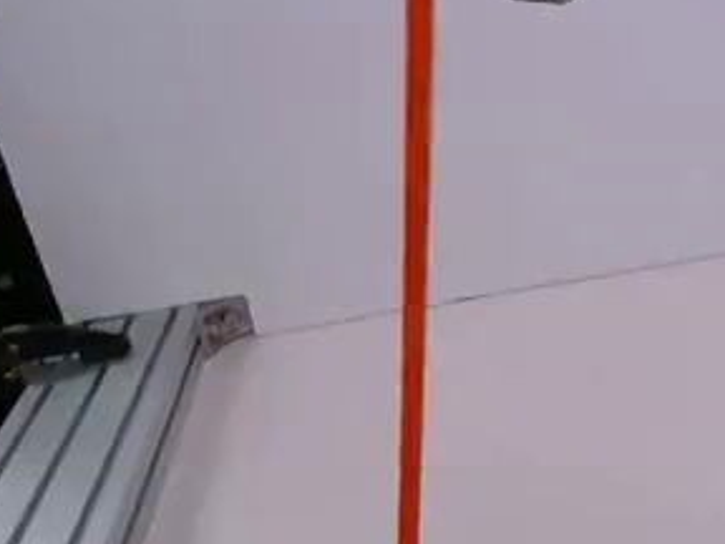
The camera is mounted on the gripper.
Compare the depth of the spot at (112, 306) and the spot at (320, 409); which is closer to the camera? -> spot at (320, 409)
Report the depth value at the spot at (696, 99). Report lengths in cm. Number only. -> 76.1
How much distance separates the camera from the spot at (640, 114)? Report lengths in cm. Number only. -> 76.5
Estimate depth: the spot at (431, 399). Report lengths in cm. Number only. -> 68.6
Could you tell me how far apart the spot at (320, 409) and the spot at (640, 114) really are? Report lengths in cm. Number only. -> 33.1
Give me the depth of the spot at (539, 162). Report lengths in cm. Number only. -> 78.0
